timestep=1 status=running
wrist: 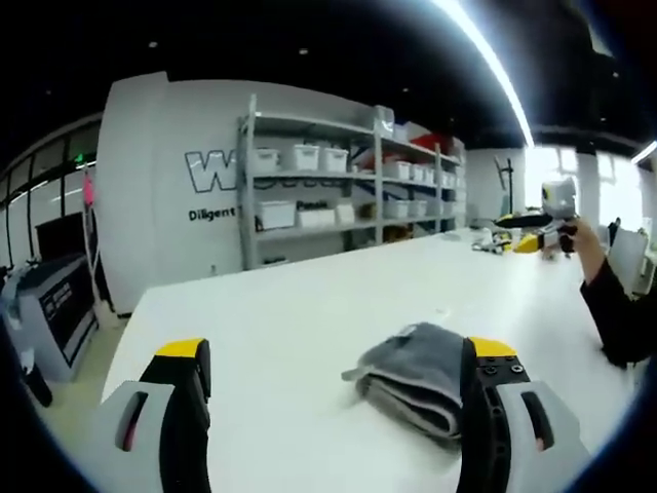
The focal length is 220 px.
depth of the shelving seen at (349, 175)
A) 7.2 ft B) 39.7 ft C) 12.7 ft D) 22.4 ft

A

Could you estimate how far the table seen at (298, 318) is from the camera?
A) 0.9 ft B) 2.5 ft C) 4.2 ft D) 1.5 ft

D

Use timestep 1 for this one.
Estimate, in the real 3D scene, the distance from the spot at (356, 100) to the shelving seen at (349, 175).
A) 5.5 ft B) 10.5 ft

A

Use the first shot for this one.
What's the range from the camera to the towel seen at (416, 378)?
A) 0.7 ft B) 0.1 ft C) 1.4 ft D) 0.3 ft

A

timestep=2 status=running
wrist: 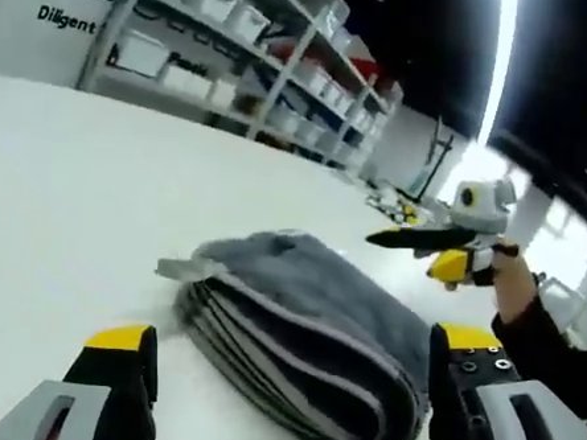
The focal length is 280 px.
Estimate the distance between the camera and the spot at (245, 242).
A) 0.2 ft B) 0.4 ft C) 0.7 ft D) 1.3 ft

C

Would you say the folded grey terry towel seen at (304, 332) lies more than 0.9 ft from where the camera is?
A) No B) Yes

A

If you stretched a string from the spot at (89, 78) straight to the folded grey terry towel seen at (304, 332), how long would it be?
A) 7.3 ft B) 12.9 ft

A

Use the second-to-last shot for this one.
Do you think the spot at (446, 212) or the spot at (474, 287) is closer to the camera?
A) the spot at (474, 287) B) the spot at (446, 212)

A

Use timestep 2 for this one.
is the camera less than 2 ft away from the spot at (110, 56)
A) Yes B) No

B

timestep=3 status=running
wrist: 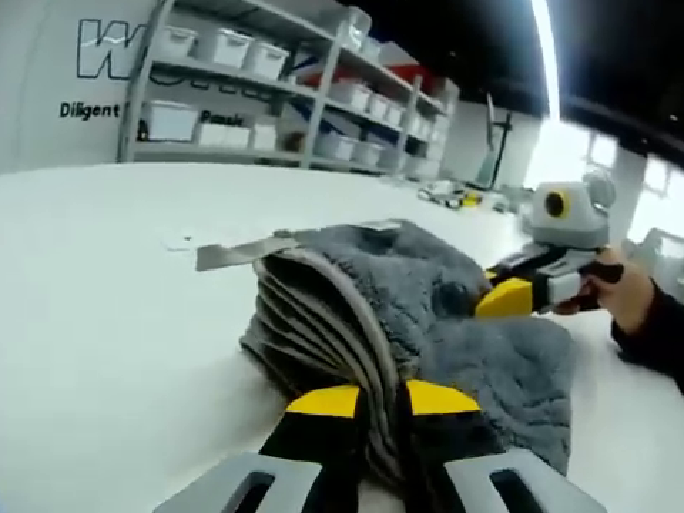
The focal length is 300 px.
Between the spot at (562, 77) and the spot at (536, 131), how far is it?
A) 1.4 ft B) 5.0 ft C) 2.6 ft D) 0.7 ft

B

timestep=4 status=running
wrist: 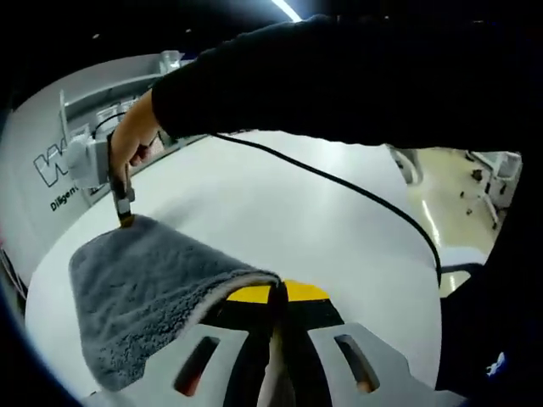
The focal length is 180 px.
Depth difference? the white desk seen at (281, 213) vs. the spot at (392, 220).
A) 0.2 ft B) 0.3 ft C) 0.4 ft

A

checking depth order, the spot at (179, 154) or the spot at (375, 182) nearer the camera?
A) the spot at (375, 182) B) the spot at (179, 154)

A

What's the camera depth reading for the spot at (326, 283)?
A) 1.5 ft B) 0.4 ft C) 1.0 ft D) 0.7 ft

B

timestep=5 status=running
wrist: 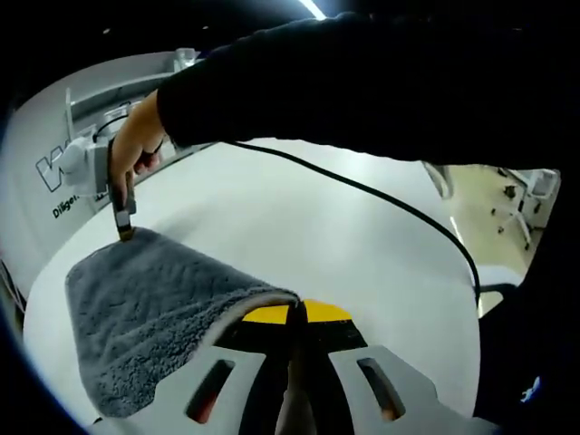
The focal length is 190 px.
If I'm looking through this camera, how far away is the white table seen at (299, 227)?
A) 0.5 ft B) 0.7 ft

B

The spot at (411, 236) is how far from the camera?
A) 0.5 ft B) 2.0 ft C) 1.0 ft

A

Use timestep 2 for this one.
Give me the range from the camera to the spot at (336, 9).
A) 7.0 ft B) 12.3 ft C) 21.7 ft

A

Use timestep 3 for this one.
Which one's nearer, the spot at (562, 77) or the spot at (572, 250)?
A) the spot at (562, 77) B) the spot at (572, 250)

B

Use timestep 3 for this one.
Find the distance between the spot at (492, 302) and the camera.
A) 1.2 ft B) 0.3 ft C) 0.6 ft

C

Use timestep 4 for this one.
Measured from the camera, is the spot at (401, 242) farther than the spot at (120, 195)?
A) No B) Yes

A

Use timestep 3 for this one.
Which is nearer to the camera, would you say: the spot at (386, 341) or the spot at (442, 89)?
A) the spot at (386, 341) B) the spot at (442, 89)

A

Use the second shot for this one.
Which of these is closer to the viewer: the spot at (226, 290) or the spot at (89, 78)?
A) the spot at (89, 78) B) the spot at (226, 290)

B

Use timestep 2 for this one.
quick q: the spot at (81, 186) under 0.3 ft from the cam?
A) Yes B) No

B

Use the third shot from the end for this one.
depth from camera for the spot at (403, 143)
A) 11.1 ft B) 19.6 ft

A

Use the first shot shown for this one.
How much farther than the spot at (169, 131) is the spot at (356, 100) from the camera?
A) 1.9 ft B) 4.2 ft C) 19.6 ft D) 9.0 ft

B

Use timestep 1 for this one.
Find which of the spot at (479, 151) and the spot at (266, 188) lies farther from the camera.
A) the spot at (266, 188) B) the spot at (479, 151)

B

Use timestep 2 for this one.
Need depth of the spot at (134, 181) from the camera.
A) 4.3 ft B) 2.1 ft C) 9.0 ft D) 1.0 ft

D

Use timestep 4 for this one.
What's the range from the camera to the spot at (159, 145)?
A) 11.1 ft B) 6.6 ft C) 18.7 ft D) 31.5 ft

B

